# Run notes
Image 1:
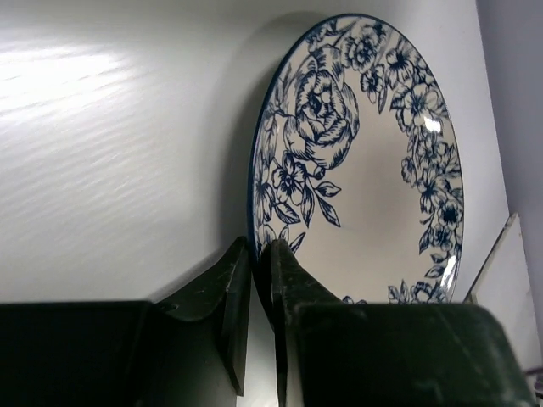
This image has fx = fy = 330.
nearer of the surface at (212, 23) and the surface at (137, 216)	the surface at (137, 216)
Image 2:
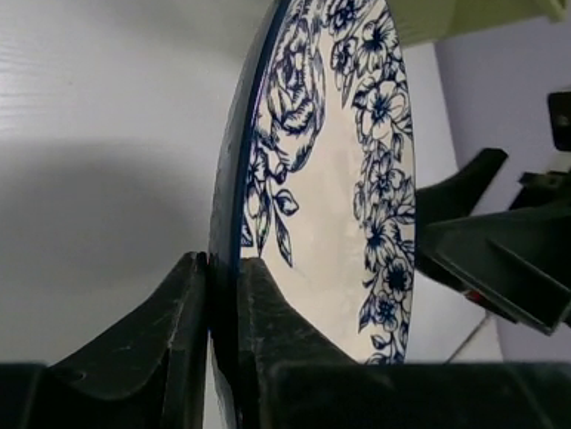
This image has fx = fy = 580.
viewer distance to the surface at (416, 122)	644 millimeters
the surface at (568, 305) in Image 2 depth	292 millimeters
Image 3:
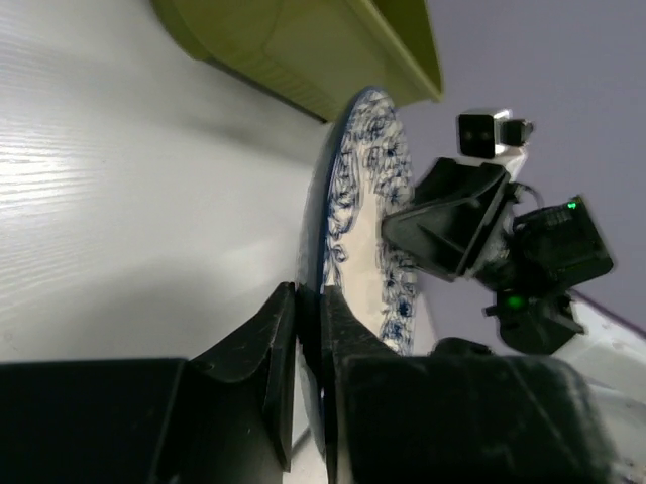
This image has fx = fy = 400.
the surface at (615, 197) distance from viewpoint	629 millimeters
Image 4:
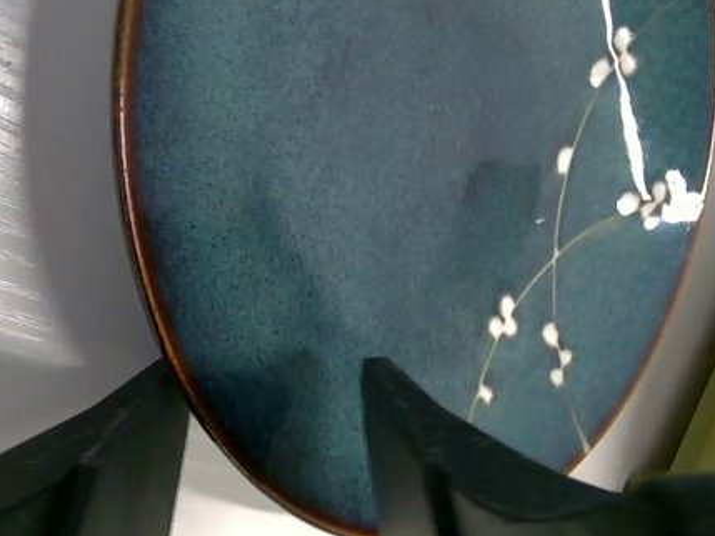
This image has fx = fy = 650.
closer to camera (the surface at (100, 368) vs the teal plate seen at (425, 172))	the surface at (100, 368)
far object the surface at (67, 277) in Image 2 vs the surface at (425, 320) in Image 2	the surface at (425, 320) in Image 2
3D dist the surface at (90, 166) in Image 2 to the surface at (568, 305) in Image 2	240 millimeters
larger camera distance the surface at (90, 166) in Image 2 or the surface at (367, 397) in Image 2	the surface at (90, 166) in Image 2
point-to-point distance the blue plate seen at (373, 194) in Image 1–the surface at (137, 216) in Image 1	145 millimeters
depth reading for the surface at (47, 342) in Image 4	125 millimeters
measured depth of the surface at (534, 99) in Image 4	206 millimeters
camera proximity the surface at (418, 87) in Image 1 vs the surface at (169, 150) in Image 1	the surface at (169, 150) in Image 1
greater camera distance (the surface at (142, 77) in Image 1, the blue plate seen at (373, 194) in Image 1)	the blue plate seen at (373, 194) in Image 1
